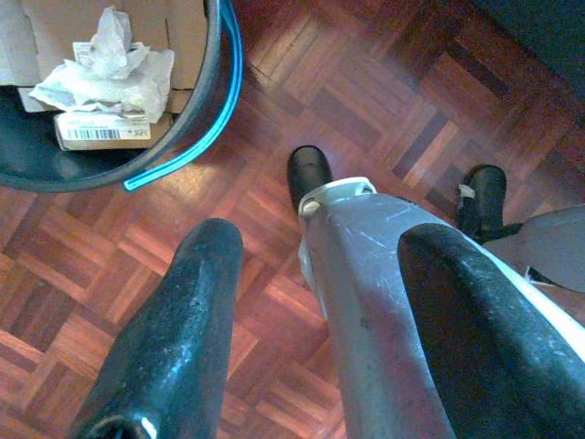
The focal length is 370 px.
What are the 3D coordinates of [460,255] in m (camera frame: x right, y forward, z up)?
(0.035, 0.076, -0.008)

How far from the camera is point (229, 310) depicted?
8.0 centimetres

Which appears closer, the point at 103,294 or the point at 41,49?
the point at 41,49

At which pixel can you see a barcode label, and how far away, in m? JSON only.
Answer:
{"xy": [101, 133], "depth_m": 0.412}

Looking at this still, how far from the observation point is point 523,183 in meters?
0.626

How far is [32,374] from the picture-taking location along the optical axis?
2.163 feet

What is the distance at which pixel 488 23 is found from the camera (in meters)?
0.572

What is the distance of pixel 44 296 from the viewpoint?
63.0 cm

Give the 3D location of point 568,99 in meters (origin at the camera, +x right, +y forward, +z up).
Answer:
(0.458, 0.603, 0.199)

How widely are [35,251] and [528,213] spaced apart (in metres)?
0.852

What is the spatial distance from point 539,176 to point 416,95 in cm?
26.0

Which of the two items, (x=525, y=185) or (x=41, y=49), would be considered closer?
(x=41, y=49)

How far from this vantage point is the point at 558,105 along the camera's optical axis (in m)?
0.605

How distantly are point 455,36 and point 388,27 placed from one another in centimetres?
10.9

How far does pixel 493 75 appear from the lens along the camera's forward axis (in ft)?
1.938

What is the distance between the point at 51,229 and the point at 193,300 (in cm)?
66.7

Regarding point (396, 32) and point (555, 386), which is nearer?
point (555, 386)

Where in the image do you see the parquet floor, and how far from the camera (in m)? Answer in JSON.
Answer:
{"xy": [366, 101], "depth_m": 0.590}

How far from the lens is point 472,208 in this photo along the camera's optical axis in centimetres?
59.7
